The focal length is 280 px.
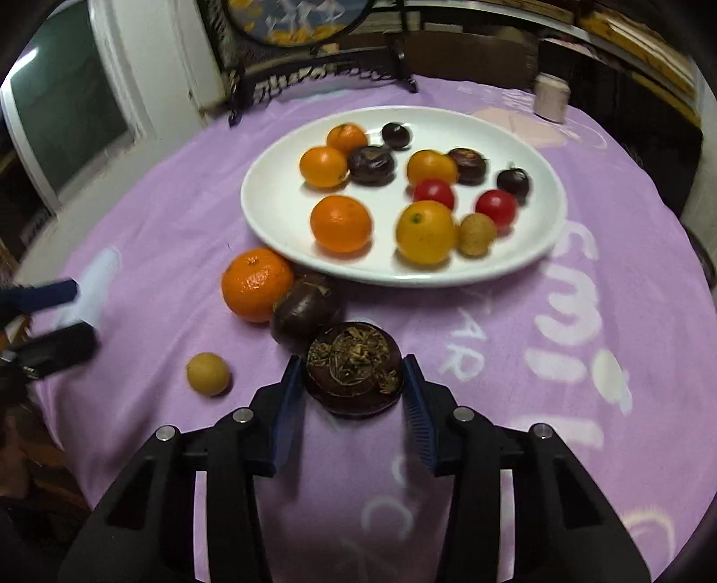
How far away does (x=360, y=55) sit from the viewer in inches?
16.44

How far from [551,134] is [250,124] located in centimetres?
51.6

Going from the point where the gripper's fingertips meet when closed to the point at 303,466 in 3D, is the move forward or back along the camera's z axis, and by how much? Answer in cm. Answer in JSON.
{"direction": "back", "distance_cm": 2.1}

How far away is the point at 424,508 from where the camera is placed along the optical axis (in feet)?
0.294

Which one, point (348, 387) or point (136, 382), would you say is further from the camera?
point (136, 382)

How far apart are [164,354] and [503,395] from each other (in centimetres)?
20.1

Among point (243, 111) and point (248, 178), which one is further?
point (243, 111)

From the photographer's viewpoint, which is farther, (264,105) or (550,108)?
(264,105)

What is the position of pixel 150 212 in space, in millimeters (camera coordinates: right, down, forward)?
(-267, -105, 275)

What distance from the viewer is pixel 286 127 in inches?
14.13

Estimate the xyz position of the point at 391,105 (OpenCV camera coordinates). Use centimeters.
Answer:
(6.1, -31.2, 37.9)

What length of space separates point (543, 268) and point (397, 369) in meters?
0.129

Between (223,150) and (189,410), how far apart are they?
38.0 cm

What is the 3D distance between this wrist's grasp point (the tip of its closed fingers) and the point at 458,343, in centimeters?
5.4

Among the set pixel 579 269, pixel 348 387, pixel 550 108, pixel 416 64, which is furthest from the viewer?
pixel 416 64

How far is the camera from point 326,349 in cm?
11.0

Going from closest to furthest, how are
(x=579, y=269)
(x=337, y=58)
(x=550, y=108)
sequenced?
(x=579, y=269) → (x=550, y=108) → (x=337, y=58)

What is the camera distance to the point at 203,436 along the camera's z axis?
0.069 meters

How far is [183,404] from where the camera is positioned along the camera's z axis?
12.9cm

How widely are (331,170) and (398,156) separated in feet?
0.266

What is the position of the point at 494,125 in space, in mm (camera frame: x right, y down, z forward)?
(145, -174, 221)

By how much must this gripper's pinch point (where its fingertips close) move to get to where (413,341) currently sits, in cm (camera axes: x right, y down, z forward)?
(2.9, -1.2, 1.0)

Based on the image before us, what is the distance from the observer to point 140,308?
175 mm

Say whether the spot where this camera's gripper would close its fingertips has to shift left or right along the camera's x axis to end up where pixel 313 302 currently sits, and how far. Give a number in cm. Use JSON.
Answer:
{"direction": "left", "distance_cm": 1.9}

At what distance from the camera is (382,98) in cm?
41.1

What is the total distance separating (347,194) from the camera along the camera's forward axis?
8.39 inches
